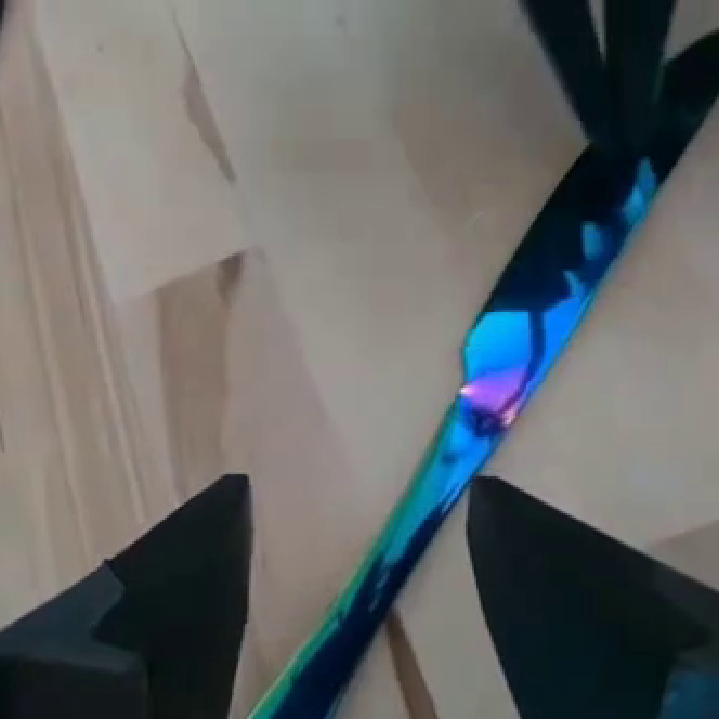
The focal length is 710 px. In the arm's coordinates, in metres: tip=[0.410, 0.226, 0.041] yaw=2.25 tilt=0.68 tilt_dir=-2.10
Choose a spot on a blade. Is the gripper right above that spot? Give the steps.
Blade: pixel (590, 217)
Going straight down, the gripper lands at: (411, 527)
Offset right in the image ≈ 0.045 m
Offset up in the image ≈ 0.069 m
Image right, in the arm's axes = (cos(yaw), sin(yaw)) = (cos(2.25), sin(2.25)) = (-0.628, 0.778)
Image up, in the arm's axes = (-sin(yaw), cos(yaw)) = (-0.778, -0.628)
Move = offset right × image right + offset up × image up = 0.045 × (-0.628, 0.778) + 0.069 × (-0.778, -0.628) = (-0.082, -0.008) m
New position = tip + move = (0.410, 0.226) + (-0.082, -0.008) = (0.328, 0.218) m
Length of the move = √((-0.082)² + (-0.008)²) = 0.082 m
Lined up (within 0.02 m)? 0.082 ≥ 0.02, so no
